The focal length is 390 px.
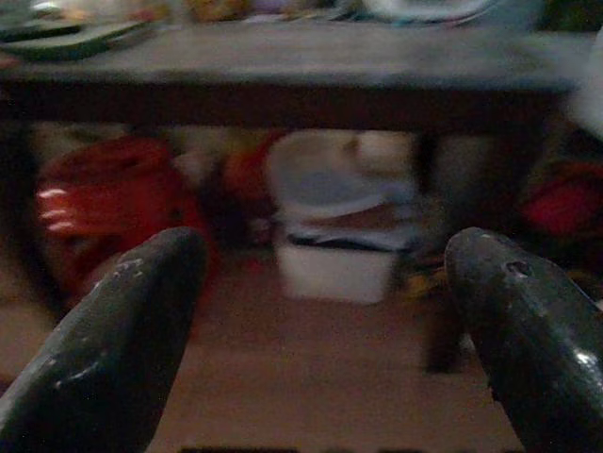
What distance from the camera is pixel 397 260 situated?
3.170 feet

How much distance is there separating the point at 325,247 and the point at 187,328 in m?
0.87

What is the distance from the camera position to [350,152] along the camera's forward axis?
1169mm

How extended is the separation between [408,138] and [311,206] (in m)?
0.32

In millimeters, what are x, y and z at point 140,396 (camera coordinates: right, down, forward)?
(-29, 30, 66)

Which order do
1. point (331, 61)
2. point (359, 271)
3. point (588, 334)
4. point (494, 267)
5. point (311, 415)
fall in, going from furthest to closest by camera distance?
point (359, 271) → point (311, 415) → point (331, 61) → point (494, 267) → point (588, 334)

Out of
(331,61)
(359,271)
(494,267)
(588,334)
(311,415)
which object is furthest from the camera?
(359,271)

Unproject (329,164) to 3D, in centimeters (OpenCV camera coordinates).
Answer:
(6.5, -17.4, 111.9)

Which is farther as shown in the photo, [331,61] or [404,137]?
[404,137]

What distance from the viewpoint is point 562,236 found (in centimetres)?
92.3

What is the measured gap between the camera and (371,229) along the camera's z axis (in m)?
0.94

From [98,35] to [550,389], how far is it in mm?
790

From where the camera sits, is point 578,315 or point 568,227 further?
point 568,227

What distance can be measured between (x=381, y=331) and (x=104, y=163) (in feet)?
2.56

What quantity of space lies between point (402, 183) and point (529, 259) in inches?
39.42

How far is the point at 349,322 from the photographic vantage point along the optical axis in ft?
3.35

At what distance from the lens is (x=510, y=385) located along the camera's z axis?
73 mm

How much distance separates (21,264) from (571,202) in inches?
50.50

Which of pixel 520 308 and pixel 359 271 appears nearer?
pixel 520 308

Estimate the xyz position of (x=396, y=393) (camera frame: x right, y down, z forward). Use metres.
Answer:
(0.202, 0.379, 0.871)

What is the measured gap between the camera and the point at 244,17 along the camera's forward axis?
2.884ft

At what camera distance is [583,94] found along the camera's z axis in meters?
0.47

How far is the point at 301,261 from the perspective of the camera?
0.99m
